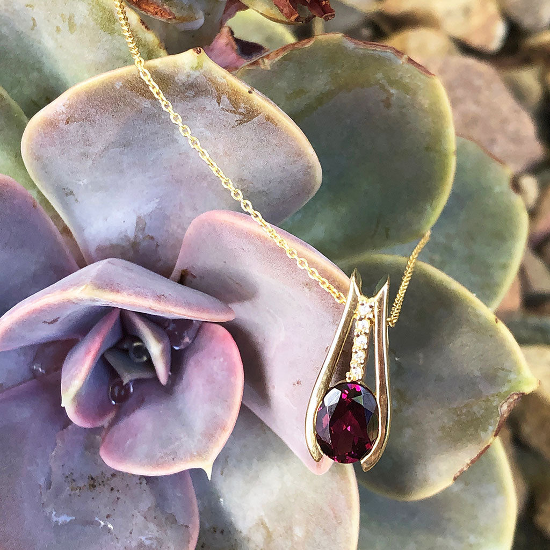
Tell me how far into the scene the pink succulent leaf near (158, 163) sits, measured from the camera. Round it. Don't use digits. Four inches
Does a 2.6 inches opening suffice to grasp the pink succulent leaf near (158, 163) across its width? Yes
